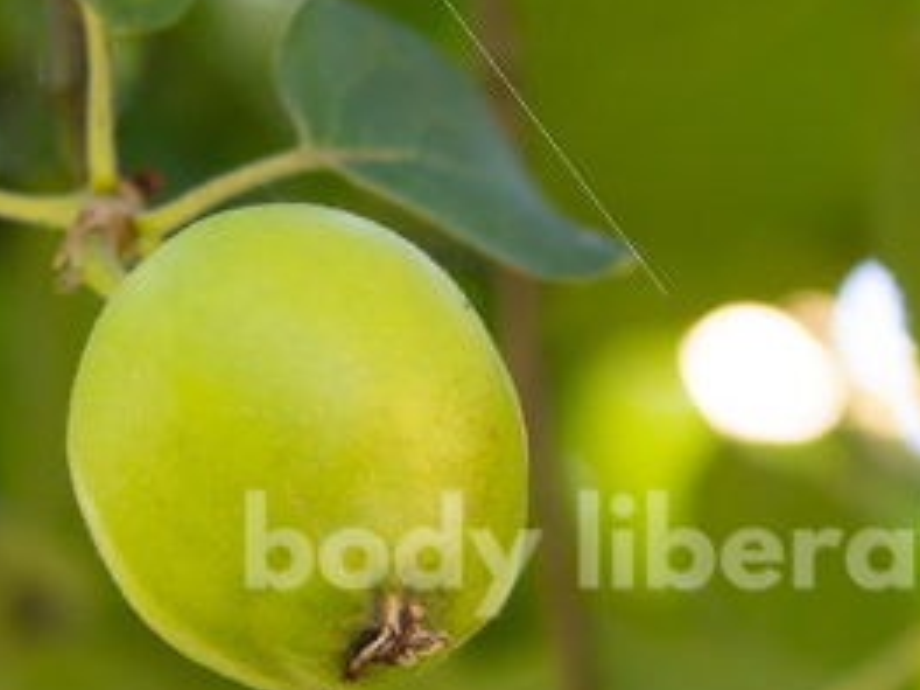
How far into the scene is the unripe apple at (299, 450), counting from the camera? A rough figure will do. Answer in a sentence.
I'd say 37 cm.

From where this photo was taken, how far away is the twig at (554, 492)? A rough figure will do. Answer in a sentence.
The twig at (554, 492) sits about 53 cm away.

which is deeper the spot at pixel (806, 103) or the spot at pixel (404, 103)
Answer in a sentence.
The spot at pixel (806, 103) is further.

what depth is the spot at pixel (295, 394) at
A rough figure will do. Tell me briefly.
Estimated at 37 cm.

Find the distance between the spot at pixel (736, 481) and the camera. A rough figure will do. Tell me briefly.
Approximately 67 cm.

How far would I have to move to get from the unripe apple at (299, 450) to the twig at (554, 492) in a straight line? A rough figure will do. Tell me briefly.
Best guess: 16 cm.

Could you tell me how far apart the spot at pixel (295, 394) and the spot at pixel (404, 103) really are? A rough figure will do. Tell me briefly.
6 cm or so.

